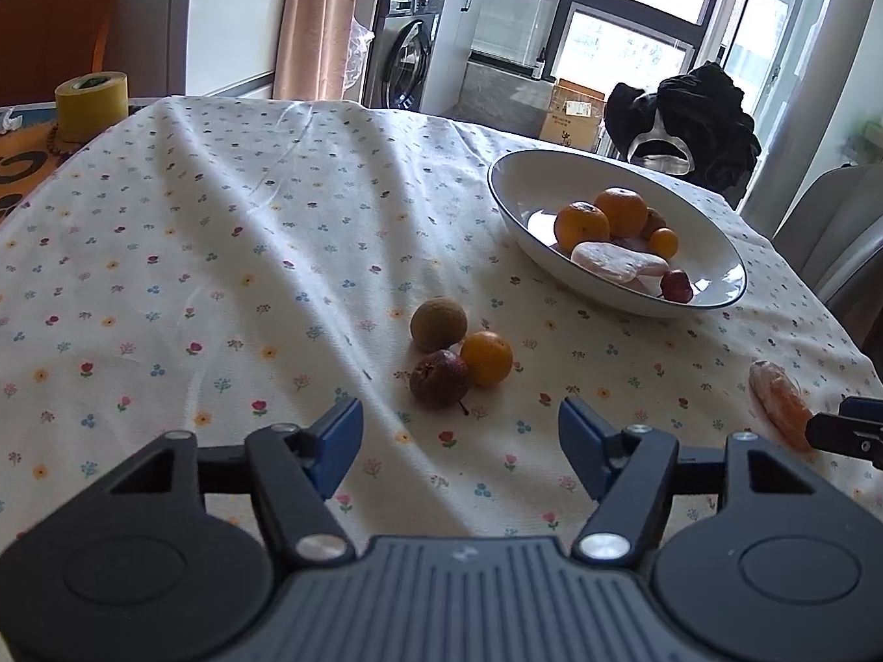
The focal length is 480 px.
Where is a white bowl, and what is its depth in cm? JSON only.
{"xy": [715, 246], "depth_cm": 35.8}
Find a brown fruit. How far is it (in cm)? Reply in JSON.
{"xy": [436, 323], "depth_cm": 23.3}
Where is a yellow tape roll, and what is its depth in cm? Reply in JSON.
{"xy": [91, 100], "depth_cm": 32.6}
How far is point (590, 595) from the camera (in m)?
0.049
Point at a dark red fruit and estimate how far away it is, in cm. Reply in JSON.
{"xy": [439, 379], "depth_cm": 20.6}
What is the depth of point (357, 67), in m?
1.436
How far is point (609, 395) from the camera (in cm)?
24.5
